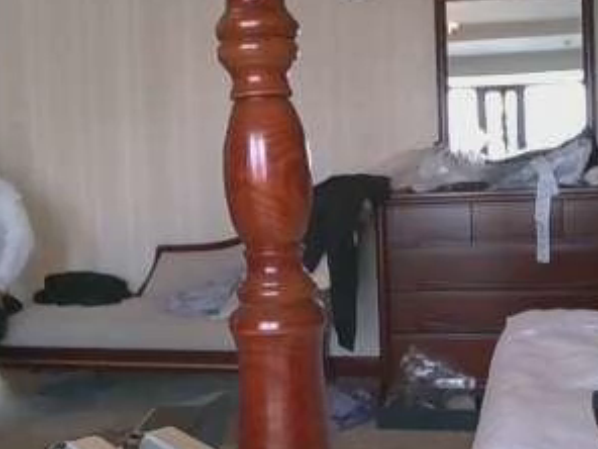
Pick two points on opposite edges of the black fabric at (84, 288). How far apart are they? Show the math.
Real size ≈ 41.2 cm
Endpoints: (43, 288), (128, 288)
Size in pixels = 128 − 43 = 85 px
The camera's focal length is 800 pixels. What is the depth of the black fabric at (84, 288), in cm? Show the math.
Distance from the camera = focal length × real size / size in pixels = 800 × 41.2 / 85 = 387.8 cm
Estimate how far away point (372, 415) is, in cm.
310.8
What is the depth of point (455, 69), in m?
3.660
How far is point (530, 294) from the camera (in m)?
3.221
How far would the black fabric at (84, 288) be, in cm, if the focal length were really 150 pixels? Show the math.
Distance from the camera = focal length × real size / size in pixels = 150 × 41.2 / 85 = 72.7 cm
